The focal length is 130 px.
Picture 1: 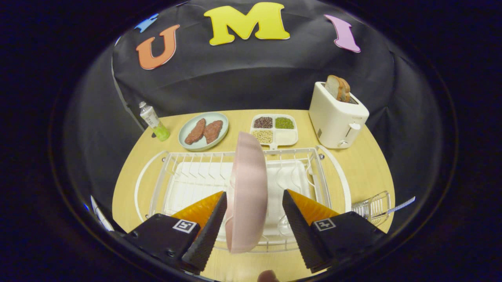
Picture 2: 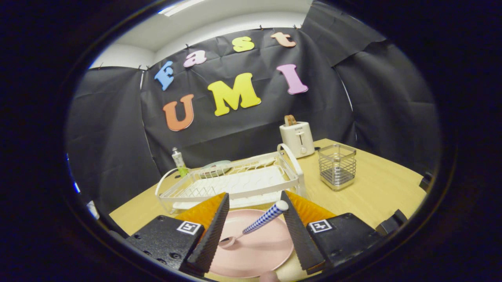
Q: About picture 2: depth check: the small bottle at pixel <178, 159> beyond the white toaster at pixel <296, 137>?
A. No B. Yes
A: B
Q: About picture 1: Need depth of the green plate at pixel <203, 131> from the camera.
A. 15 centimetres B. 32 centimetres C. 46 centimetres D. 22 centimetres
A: C
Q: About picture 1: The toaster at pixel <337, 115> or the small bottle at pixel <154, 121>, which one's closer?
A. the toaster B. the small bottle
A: A
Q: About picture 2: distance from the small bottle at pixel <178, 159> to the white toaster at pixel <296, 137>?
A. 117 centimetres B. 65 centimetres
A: B
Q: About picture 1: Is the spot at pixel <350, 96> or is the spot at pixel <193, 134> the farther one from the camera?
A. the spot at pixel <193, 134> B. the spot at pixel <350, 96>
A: A
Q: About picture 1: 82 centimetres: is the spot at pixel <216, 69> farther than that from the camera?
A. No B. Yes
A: A
